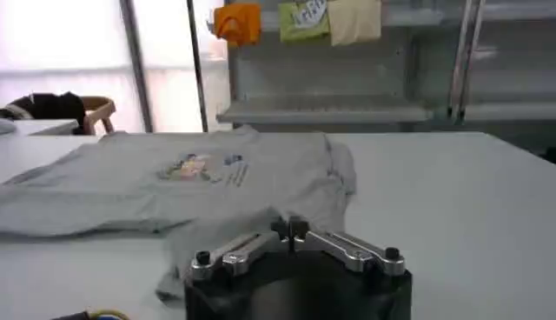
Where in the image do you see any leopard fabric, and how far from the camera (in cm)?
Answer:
I don't see any leopard fabric in this image.
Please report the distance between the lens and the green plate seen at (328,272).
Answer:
This image doesn't seem to have a green plate in it.
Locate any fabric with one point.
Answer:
(253,222)
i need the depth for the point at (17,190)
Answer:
About 43.5 cm
